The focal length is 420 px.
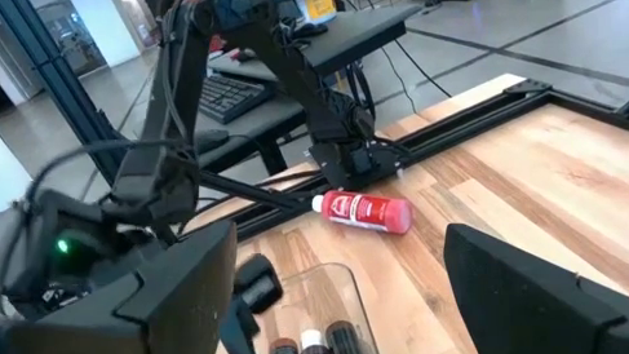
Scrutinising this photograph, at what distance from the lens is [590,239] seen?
493mm

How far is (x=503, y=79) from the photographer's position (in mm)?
896

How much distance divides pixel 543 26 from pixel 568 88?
47.00 inches

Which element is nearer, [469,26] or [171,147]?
[171,147]

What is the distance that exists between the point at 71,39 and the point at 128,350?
530.5cm

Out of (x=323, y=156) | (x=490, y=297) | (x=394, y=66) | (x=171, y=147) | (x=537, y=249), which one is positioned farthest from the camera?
(x=394, y=66)

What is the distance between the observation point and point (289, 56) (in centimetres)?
58.7

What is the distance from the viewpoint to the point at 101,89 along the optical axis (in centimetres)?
456.5

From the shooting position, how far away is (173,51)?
450 mm

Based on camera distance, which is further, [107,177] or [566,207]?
[107,177]

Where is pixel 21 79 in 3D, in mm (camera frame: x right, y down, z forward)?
(-3366, -1119, 4653)

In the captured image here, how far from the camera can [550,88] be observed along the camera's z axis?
0.771 m

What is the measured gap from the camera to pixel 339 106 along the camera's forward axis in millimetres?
684

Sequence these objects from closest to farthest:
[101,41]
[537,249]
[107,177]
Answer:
[537,249] < [107,177] < [101,41]

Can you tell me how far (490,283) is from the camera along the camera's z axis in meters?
0.087

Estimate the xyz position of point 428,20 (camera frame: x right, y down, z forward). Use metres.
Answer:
(1.275, -1.764, 4.692)

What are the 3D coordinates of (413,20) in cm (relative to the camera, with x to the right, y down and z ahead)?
(116.5, -184.3, 490.0)

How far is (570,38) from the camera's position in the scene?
3092mm

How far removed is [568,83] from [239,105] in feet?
7.590

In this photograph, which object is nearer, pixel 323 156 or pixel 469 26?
pixel 323 156

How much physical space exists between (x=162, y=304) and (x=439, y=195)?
627 millimetres

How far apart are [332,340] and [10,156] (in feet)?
14.958

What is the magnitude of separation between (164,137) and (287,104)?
26.23 inches
